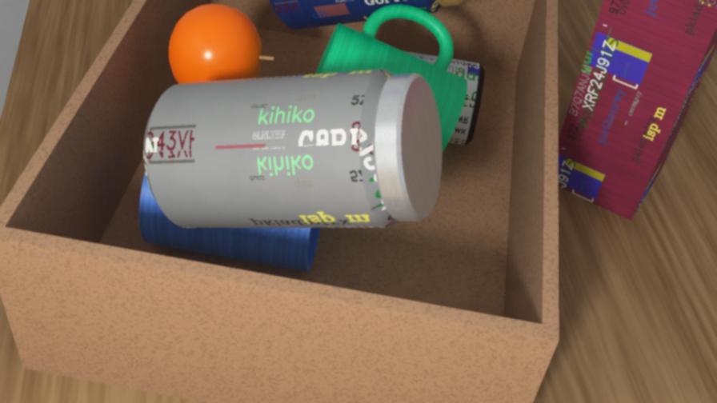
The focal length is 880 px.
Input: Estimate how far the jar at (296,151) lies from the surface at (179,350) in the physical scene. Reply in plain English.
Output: Approximately 0.139m.
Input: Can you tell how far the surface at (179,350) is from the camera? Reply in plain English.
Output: Its depth is about 0.502m.
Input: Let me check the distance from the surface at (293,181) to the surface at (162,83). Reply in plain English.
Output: I'd say 0.279m.
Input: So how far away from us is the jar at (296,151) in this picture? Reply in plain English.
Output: About 0.454m.
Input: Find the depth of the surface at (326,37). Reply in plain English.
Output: It's about 0.810m away.
